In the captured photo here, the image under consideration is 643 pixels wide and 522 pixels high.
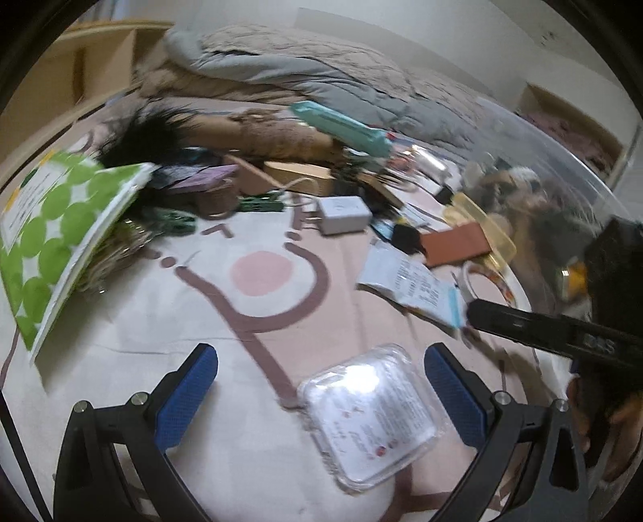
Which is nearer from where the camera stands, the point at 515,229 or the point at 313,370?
the point at 313,370

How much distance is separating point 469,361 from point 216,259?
21.9 centimetres

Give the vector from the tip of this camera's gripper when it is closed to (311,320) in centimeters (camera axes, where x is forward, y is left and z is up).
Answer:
(3.5, 0.5, 0.4)

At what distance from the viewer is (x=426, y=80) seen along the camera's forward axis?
2.089ft

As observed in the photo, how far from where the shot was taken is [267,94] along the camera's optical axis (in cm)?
55.9

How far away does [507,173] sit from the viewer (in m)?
0.275

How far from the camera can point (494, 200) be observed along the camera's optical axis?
1.019 ft

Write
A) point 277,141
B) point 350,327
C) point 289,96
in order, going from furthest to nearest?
point 289,96
point 277,141
point 350,327

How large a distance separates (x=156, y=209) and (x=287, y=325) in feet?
0.477

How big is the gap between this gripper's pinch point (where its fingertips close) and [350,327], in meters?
0.043

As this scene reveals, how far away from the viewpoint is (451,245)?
0.814ft

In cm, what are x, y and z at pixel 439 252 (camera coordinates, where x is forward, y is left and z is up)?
(24.4, -13.0, 2.4)

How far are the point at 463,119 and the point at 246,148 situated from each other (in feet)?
2.842

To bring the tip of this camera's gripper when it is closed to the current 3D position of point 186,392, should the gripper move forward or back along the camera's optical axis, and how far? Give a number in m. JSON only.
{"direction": "back", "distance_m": 0.056}

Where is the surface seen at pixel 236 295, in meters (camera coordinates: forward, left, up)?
(0.164, 0.057, -0.014)

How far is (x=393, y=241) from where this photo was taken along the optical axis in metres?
0.247

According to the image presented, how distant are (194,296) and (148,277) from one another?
4.3 centimetres

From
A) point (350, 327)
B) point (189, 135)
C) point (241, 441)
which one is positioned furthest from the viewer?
point (189, 135)

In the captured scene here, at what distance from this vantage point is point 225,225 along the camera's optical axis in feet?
0.695

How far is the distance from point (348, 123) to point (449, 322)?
0.252m

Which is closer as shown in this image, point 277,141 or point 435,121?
point 277,141

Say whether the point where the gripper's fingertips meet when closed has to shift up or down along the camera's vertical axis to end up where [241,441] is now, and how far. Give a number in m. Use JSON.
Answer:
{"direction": "down", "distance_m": 0.053}

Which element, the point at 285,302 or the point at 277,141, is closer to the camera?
the point at 285,302

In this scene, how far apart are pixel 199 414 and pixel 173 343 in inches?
1.84

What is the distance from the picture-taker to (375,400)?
13.4 cm

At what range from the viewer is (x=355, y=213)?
22.7 cm

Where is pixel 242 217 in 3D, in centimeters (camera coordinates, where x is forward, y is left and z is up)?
(22.6, 7.4, 5.5)
